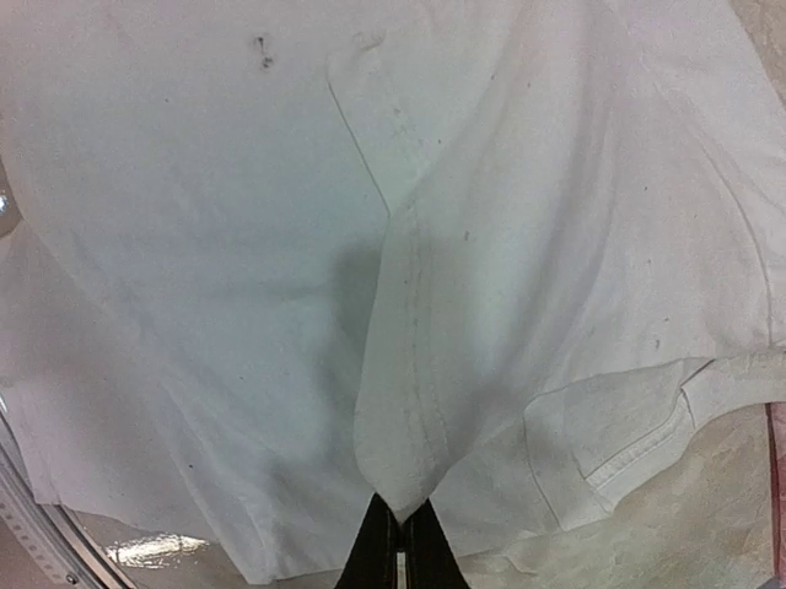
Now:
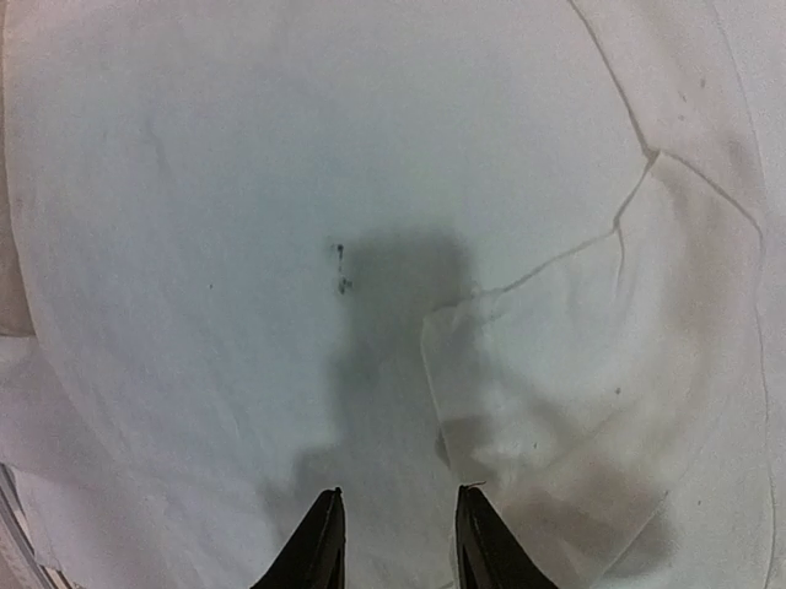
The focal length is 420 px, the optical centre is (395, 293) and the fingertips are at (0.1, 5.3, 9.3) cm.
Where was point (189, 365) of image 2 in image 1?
[154, 169]
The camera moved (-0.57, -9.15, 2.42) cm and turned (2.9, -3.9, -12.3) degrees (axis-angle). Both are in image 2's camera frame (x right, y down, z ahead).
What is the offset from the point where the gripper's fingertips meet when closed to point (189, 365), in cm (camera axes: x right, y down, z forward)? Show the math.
Same point in image 1: (154, 169)
Lens distortion: too large to triangulate
Depth ≈ 14.1 cm
Right of the camera ≈ -7.6 cm
Down from the camera ≈ 2.7 cm
From the fingertips = (right, down, depth) - fingertips = (-7.6, 2.7, 14.1) - (0.1, 5.3, 9.3) = (-7.7, -2.6, 4.8) cm
If I closed now, would that point be between the fingertips? no
